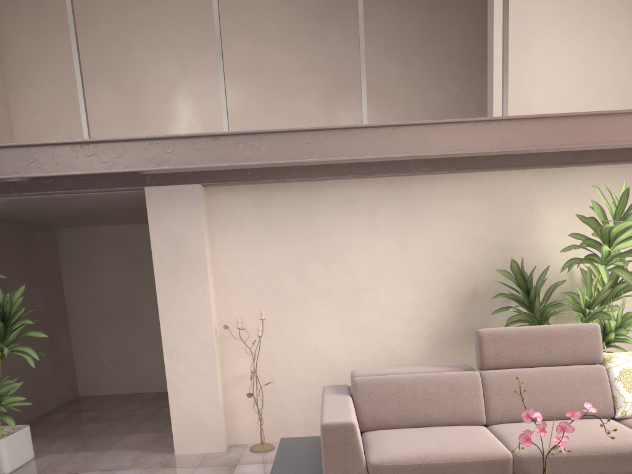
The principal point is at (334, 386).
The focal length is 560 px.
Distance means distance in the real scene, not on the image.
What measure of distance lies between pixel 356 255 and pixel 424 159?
86 cm

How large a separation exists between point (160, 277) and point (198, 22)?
126 inches

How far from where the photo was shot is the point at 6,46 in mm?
5660

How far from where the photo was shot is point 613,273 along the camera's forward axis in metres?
3.99

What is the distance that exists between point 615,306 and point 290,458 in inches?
107

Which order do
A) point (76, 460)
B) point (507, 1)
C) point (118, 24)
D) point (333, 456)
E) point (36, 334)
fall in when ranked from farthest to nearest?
point (118, 24)
point (76, 460)
point (36, 334)
point (507, 1)
point (333, 456)

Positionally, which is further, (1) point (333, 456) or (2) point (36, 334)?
(2) point (36, 334)

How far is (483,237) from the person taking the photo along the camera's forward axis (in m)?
4.29

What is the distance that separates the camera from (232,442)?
4.61 meters

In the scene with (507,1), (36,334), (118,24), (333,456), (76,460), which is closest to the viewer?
(333,456)

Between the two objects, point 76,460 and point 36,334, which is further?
point 76,460

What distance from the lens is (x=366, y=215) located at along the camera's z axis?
168 inches

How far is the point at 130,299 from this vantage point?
6753 mm

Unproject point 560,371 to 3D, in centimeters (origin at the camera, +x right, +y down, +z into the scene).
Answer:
(141, -10, 350)

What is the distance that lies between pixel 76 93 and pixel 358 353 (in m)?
4.16

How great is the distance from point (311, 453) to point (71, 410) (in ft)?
12.7

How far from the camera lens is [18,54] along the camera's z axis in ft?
18.6

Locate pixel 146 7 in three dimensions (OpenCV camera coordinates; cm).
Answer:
(-188, -379, 560)

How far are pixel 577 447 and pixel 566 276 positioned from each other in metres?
1.90

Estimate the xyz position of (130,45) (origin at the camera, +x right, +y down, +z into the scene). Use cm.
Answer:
(-207, -345, 566)

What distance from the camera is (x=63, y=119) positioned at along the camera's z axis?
580cm

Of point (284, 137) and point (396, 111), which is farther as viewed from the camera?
point (396, 111)

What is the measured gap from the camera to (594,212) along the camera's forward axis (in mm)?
4261
